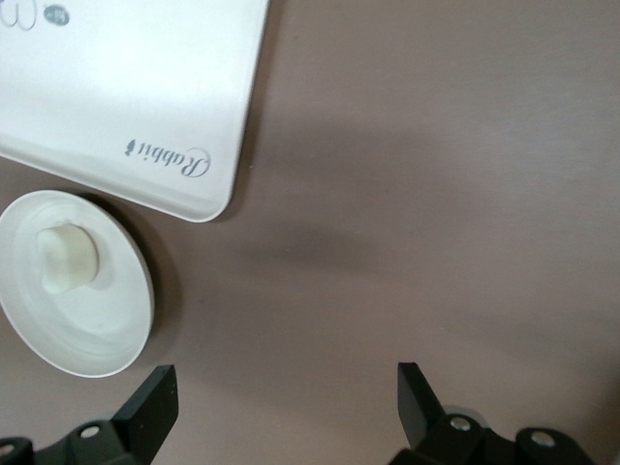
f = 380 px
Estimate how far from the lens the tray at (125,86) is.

Roughly 32.9 cm from the viewpoint.

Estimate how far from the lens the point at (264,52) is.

Roughly 29.2 cm from the viewpoint.

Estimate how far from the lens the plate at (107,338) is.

Roughly 40.3 cm from the viewpoint.

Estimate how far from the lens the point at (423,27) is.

Roughly 25.7 cm from the viewpoint.

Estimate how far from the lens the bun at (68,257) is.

Roughly 35.2 cm from the viewpoint.

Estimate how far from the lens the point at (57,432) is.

Roughly 47.4 cm from the viewpoint.

